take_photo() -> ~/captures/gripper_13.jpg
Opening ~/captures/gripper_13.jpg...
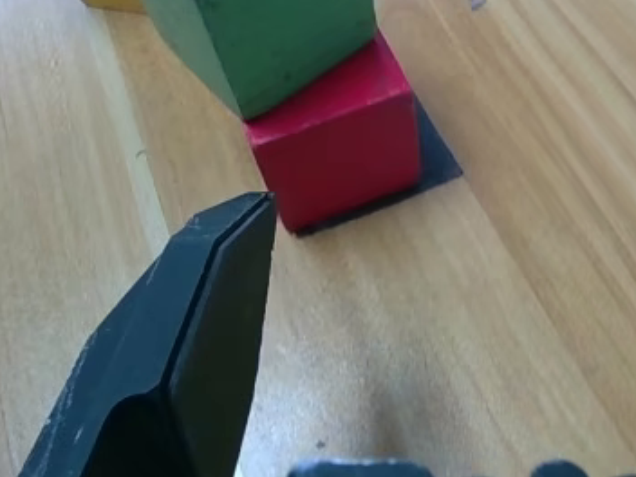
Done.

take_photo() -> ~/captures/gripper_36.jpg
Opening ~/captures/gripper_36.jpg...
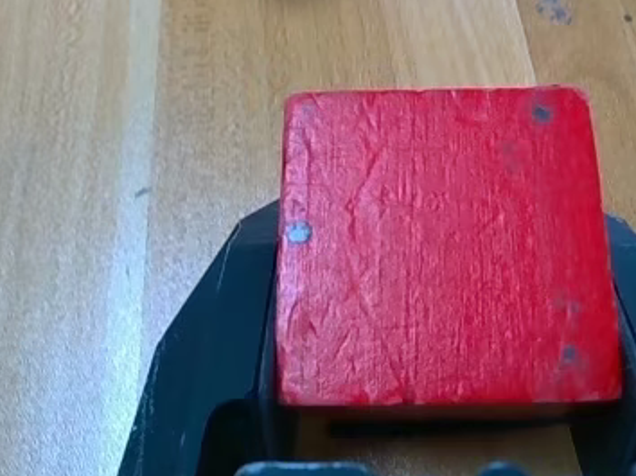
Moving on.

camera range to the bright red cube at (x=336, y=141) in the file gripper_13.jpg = 168 mm
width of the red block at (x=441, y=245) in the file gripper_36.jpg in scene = 37 mm
